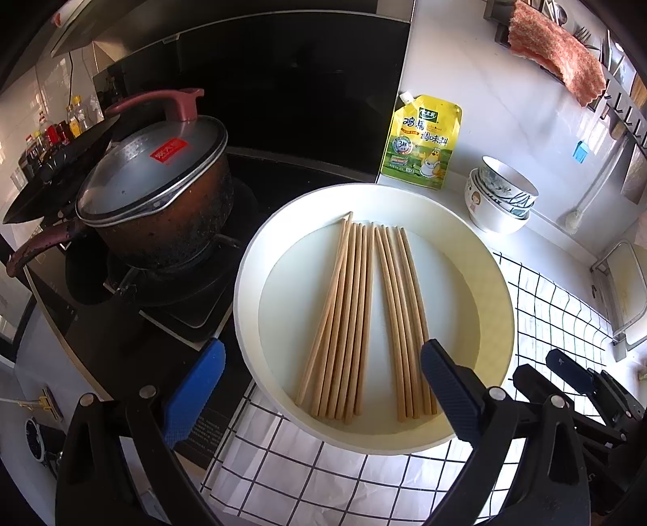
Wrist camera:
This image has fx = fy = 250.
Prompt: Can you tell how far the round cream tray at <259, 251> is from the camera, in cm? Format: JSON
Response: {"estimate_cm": 24.2}

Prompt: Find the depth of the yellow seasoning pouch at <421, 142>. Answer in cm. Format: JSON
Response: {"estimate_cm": 38.0}

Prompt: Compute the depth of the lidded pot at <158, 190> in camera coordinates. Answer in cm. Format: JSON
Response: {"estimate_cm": 16.1}

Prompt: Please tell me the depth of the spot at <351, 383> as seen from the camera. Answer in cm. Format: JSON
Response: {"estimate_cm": 21.5}

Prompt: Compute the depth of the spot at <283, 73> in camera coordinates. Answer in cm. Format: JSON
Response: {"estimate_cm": 30.1}

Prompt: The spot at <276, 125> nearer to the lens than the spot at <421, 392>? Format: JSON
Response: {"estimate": false}

